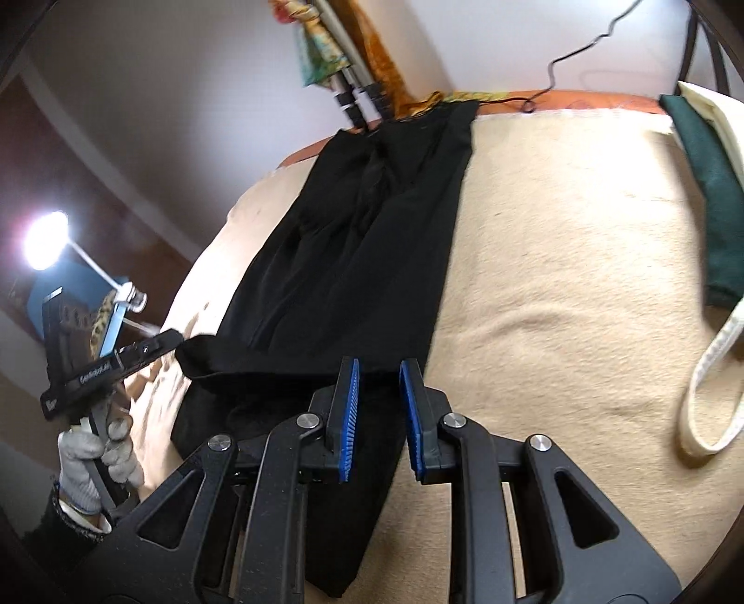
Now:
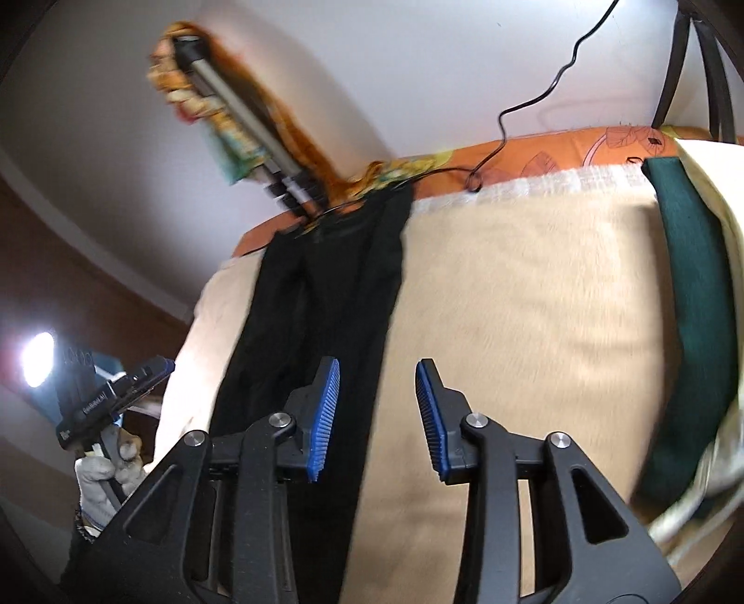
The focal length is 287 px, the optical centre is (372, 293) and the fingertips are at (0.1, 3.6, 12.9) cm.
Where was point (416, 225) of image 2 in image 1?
[480, 131]
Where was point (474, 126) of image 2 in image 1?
[526, 75]
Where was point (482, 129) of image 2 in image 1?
[532, 80]
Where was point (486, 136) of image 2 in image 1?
[535, 86]
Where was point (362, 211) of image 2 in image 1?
[428, 117]
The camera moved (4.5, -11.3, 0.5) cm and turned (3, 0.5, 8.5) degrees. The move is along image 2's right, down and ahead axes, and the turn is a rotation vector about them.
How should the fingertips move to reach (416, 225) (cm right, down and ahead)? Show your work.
Same point in image 1: (480, 131)
Lens distortion: too large to triangulate
Estimated depth ≈ 24.8 cm
Right of the camera ≈ 3.9 cm
Down from the camera ≈ -6.1 cm
Offset = (right, down, depth) − fingertips = (3.9, -6.1, 24.8) − (0.1, 3.6, 12.9) = (3.8, -9.7, 11.9) cm
Between the fingers? no
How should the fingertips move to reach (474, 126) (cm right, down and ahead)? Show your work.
Same point in image 1: (526, 75)
Lens distortion: too large to triangulate
Estimated depth ≈ 24.9 cm
Right of the camera ≈ 10.6 cm
Down from the camera ≈ -17.6 cm
Offset = (right, down, depth) − fingertips = (10.6, -17.6, 24.9) − (0.1, 3.6, 12.9) = (10.5, -21.2, 12.0) cm
Between the fingers? no
